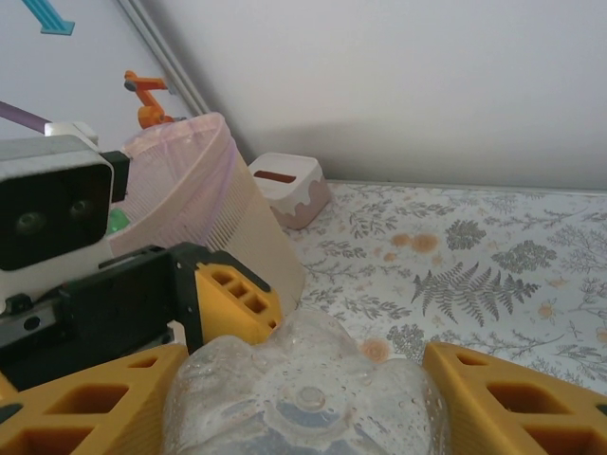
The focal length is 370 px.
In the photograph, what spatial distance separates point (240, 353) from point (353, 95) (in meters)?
0.669

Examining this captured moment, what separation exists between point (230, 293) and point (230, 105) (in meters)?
0.805

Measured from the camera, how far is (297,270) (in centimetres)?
61.5

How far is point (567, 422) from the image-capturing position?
58mm

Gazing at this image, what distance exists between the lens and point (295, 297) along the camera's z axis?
23.68 inches

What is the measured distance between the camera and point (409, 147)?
0.700 metres

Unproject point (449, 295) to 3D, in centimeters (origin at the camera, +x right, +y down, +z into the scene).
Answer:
(19.7, 9.3, 50.7)

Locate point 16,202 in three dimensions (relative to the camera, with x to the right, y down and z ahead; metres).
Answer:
(-0.100, -0.008, 0.129)

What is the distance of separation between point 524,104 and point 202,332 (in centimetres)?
54.8

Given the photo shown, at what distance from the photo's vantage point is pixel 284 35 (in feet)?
2.195

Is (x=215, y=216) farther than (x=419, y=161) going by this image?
No

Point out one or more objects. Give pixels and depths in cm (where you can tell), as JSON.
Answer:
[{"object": "pink mesh bin", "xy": [194, 204]}, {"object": "small white box", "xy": [290, 188], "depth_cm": 70.8}]

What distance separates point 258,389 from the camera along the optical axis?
0.070 metres

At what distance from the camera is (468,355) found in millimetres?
83

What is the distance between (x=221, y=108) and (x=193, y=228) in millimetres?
599

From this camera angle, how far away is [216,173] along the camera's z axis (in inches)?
17.26

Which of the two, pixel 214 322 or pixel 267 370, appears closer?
pixel 267 370

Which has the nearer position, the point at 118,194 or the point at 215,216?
the point at 118,194
